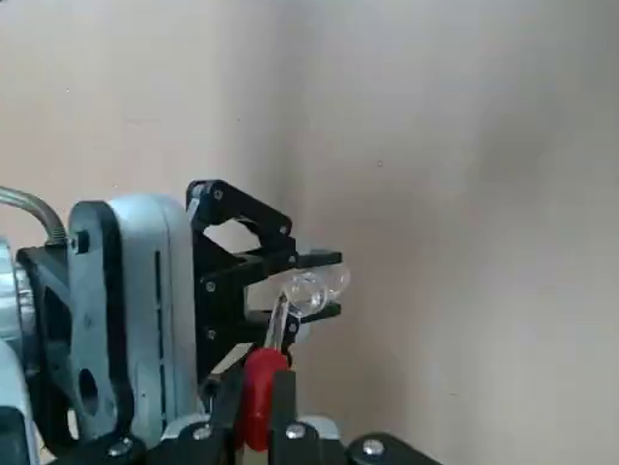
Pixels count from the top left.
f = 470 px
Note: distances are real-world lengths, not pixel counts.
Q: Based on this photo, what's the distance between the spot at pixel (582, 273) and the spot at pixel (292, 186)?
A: 26.7 centimetres
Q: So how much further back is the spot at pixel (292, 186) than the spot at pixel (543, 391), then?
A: 9.8 centimetres
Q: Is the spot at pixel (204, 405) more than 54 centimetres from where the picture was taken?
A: no
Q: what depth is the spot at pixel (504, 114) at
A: 37.5 centimetres
